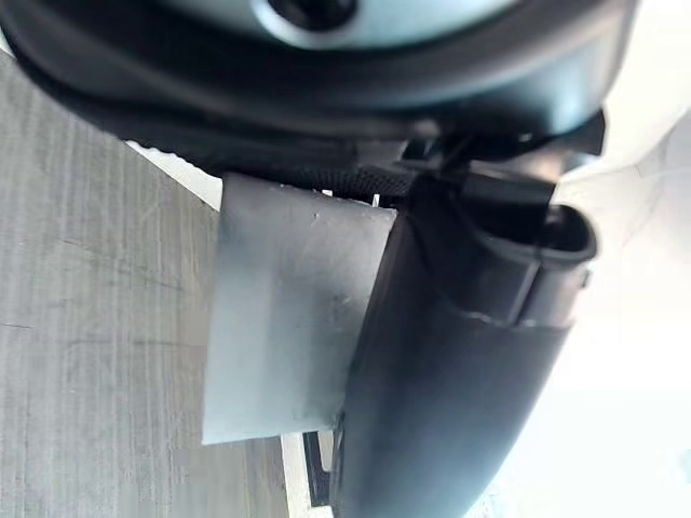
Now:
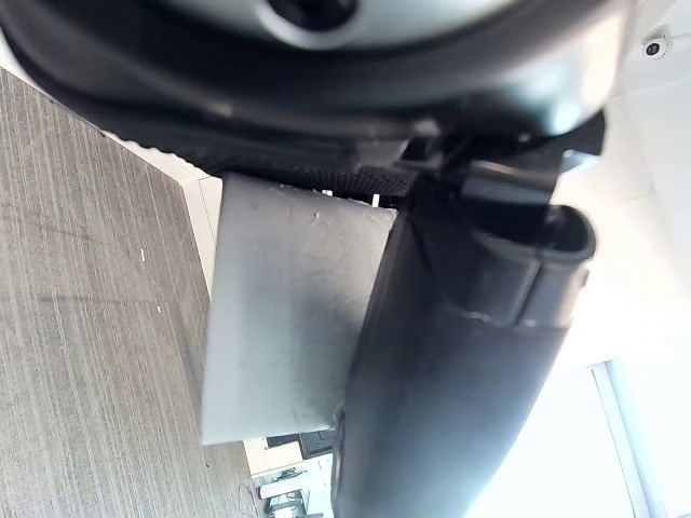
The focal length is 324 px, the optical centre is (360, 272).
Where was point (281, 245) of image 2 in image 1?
moved
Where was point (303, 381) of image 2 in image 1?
moved
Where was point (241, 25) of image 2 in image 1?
on the gripper
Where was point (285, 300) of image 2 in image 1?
moved
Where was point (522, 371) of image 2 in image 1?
on the gripper
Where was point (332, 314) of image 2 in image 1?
moved
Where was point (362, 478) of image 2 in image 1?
on the gripper
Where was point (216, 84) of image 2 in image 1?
on the gripper
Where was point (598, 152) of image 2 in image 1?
on the gripper
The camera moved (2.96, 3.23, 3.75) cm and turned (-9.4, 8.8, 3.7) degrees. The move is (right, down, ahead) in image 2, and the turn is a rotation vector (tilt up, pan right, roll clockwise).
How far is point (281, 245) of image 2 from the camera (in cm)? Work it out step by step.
In image 1: it moved, so can't triangulate
Depth ≈ 8.0 cm
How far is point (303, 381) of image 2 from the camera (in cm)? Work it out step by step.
In image 1: it moved, so can't triangulate
Depth ≈ 8.2 cm
